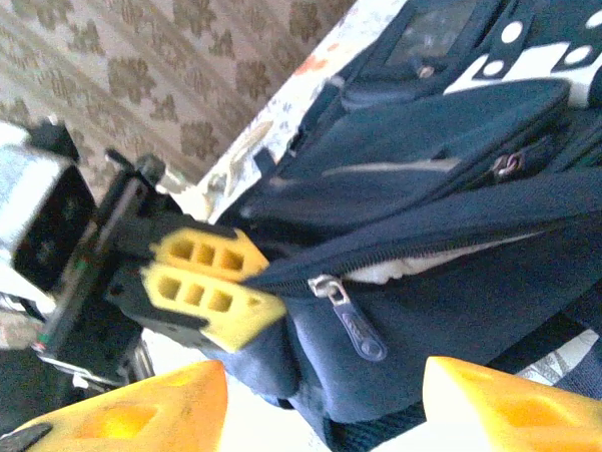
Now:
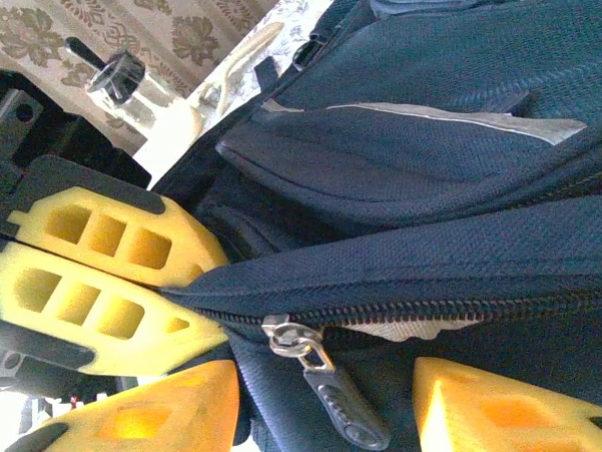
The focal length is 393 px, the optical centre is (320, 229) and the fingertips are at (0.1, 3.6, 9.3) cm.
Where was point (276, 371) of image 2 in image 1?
[317, 318]
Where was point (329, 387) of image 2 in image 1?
[348, 313]
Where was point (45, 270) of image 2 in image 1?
[172, 277]
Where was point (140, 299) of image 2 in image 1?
[230, 289]
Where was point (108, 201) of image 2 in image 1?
[204, 235]
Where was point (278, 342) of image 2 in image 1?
[317, 290]
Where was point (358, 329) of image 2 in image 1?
[360, 277]
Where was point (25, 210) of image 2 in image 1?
[158, 243]
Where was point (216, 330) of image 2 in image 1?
[277, 303]
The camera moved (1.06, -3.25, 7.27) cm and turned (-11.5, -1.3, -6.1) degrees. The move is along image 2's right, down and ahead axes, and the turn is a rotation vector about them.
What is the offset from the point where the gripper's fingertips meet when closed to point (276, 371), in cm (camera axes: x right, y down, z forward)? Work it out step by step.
Match in image 1: (317, 318)
Lens distortion: small
Corrected for the turn = (317, 318) rotated by (11.5, 1.3, 6.1) degrees = (321, 237)
Disparity in y = 237 - 371 = -134 px
Pixels from centre = 237 - 229 = 8 px
Depth = (focal length * move down - pixels from centre * move ahead) / disparity = (393 * (-3.25) - 8 * 7.27) / (-134) = (-1277.25 - 58.16) / (-134) = -1335.41 / (-134) = 10.0 cm
Right of the camera = (x - centre x) * depth / focal length = (276 - 320) * 10.0 / 393 = -1.1 cm
Down from the camera = (y - centre y) * depth / focal length = (371 - 229) * 10.0 / 393 = 3.6 cm
Offset = (right, down, depth) - fingertips = (-1.1, 3.6, 10.0) - (0.1, 3.6, 9.3) = (-1.2, 0.0, 0.7) cm
Between the fingers? maybe
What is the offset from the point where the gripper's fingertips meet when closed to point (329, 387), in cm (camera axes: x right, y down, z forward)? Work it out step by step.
Match in image 1: (348, 313)
Lens distortion: small
Corrected for the turn = (348, 313) rotated by (11.5, 1.3, 6.1) degrees = (351, 236)
Disparity in y = 236 - 387 = -151 px
Pixels from centre = 236 - 229 = 7 px
Depth = (focal length * move down - pixels from centre * move ahead) / disparity = (393 * (-3.25) - 7 * 7.27) / (-151) = (-1277.25 - 50.89) / (-151) = -1328.14 / (-151) = 8.8 cm
Right of the camera = (x - centre x) * depth / focal length = (329 - 320) * 8.8 / 393 = 0.2 cm
Down from the camera = (y - centre y) * depth / focal length = (387 - 229) * 8.8 / 393 = 3.5 cm
Offset = (right, down, depth) - fingertips = (0.2, 3.5, 8.8) - (0.1, 3.6, 9.3) = (0.1, -0.1, -0.5) cm
Between the fingers? yes
